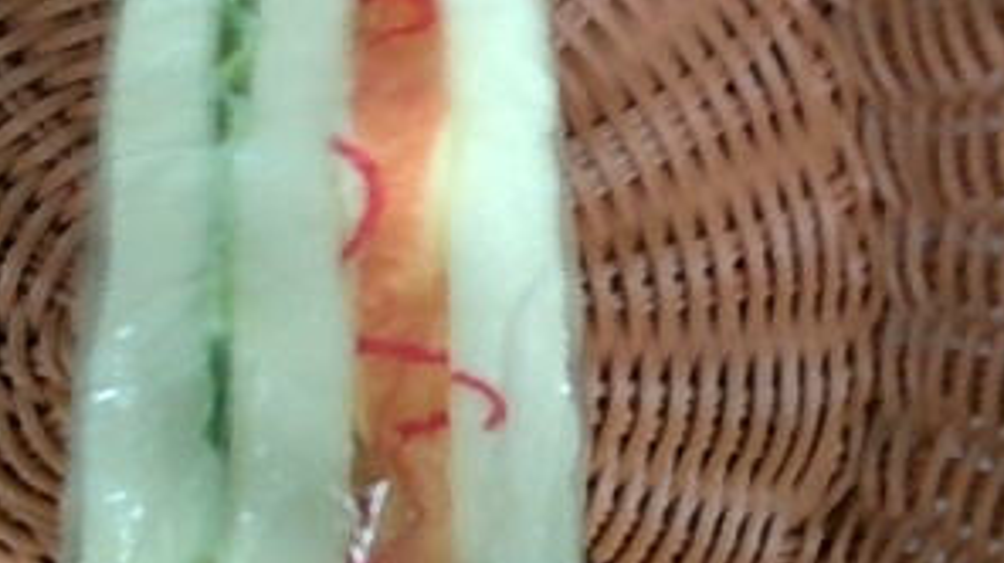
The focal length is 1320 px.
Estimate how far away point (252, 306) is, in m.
0.127
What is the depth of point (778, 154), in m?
0.211
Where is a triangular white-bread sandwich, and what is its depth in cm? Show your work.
Location: (320, 544)
Edges: (86, 330), (576, 370)
Span in the image = √((576 - 86)² + (370 - 330)²) = 492 px
Physical span ≈ 4.8 cm
Distance from the camera = focal length × physical span / span in the image = 1320 × 4.8 / 492 = 12.9 cm
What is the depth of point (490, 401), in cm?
12.5
